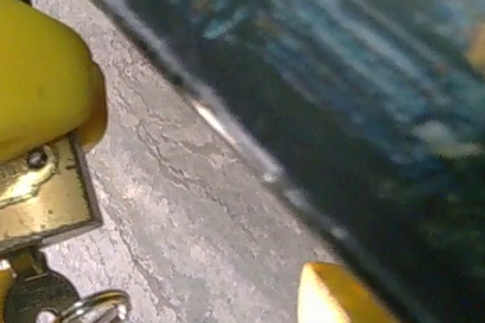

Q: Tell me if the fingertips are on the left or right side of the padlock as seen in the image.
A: Right
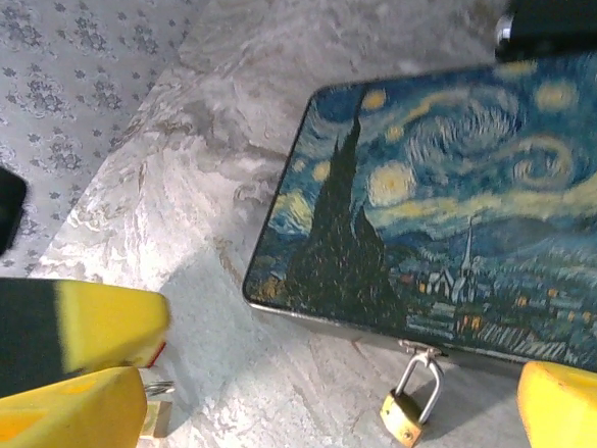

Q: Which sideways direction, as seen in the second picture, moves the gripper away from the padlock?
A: Left
